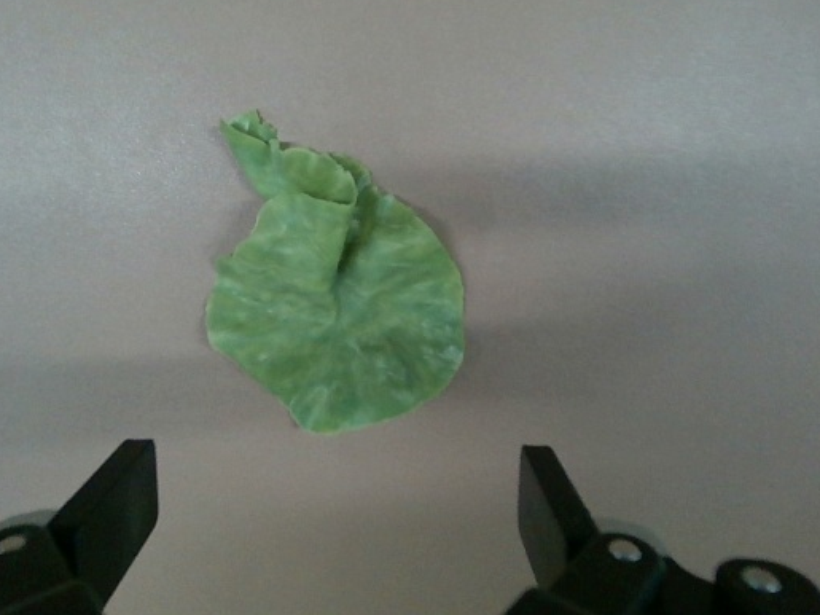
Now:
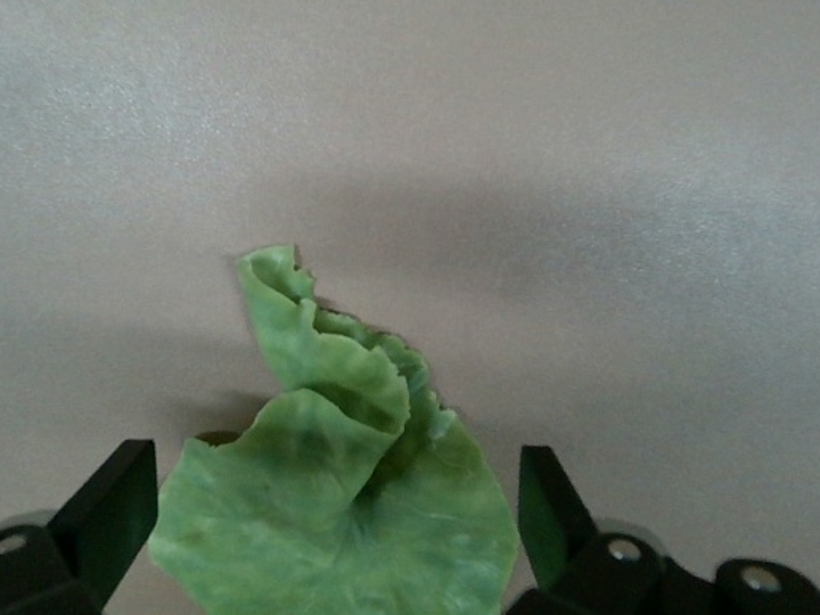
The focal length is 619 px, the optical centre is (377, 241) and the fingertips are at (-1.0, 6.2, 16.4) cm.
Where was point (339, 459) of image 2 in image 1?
[319, 234]
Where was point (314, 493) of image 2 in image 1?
[308, 264]
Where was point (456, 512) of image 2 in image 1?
[408, 259]
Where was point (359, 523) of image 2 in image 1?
[346, 287]
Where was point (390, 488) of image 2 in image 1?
[361, 255]
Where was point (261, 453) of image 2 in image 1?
[266, 245]
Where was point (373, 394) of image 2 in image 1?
[331, 187]
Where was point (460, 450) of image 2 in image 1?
[402, 217]
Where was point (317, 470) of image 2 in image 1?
[307, 247]
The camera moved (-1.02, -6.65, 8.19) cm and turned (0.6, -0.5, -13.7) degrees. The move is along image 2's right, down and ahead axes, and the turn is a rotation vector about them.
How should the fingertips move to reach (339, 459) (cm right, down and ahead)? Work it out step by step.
In image 1: (319, 234)
Lens distortion: small
With the camera's turn undone = (319, 234) rotated by (-0.6, 0.5, 13.7) degrees = (327, 228)
Disparity in y = 228 − 459 = -231 px
Pixels from centre = 228 − 241 = -13 px
Depth = (focal length × move down − pixels from centre × move ahead) ÷ disparity = (619 × (-6.65) − (-13) × 8.19) ÷ (-231) = (-4116.35 − (-106.47)) ÷ (-231) = -4009.88 ÷ (-231) = 17.4 cm
Right of the camera = (x − centre x) × depth ÷ focal length = (339 − 377) × 17.4 ÷ 619 = -1.1 cm
Down from the camera = (y − centre y) × depth ÷ focal length = (459 − 241) × 17.4 ÷ 619 = 6.1 cm
From the fingertips = (right, down, depth) − fingertips = (-1.1, 6.1, 17.4) − (-1.0, 6.2, 16.4) = (-0.1, -0.1, 1.0) cm
Between the fingers? maybe
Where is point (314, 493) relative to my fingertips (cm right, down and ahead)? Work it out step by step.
In image 1: (308, 264)
Lens distortion: small
With the camera's turn undone = (308, 264) rotated by (-0.6, 0.5, 13.7) degrees = (309, 254)
Disparity in y = 254 − 493 = -239 px
Pixels from centre = 254 − 241 = 13 px
Depth = (focal length × move down − pixels from centre × move ahead) ÷ disparity = (619 × (-6.65) − 13 × 8.19) ÷ (-239) = (-4116.35 − 106.47) ÷ (-239) = -4222.82 ÷ (-239) = 17.7 cm
Right of the camera = (x − centre x) × depth ÷ focal length = (314 − 377) × 17.7 ÷ 619 = -1.8 cm
Down from the camera = (y − centre y) × depth ÷ focal length = (493 − 241) × 17.7 ÷ 619 = 7.2 cm
From the fingertips = (right, down, depth) − fingertips = (-1.8, 7.2, 17.7) − (-1.0, 6.2, 16.4) = (-0.8, 1.0, 1.3) cm
Between the fingers? maybe
